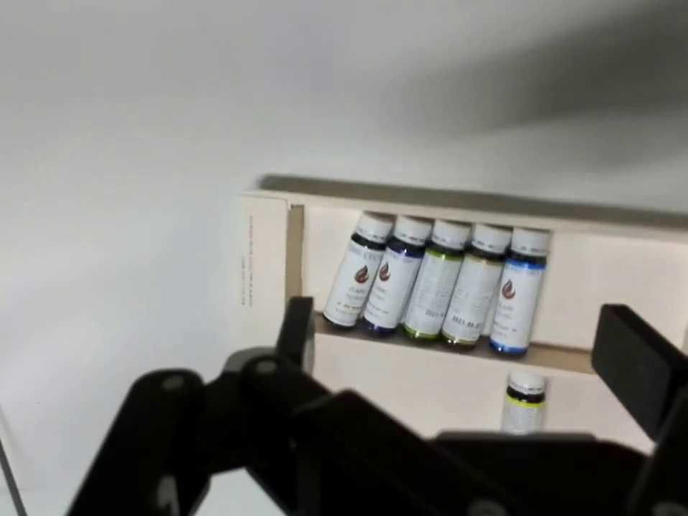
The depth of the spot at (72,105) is 38.9 cm.
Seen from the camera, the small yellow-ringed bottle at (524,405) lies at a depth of 34.2 cm.
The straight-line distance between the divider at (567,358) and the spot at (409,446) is 27.7 cm.
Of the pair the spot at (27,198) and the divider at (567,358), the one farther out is the spot at (27,198).
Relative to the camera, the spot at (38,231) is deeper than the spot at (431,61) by 10.5 cm.
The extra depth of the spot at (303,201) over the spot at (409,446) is 25.8 cm.
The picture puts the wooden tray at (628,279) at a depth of 31.2 cm.
